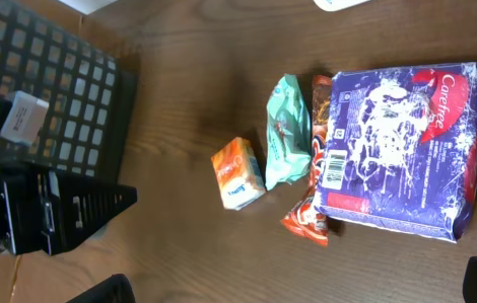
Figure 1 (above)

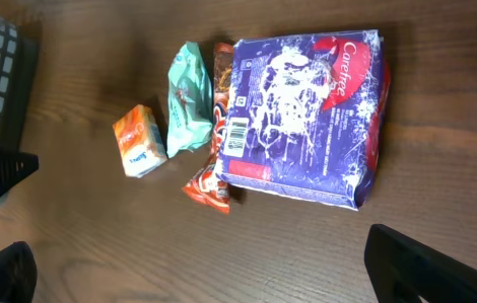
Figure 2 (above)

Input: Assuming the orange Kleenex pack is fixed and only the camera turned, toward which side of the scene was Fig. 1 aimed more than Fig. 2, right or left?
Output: Left.
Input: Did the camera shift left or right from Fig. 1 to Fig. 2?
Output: Right.
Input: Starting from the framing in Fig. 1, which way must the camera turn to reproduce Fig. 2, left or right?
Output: Right.
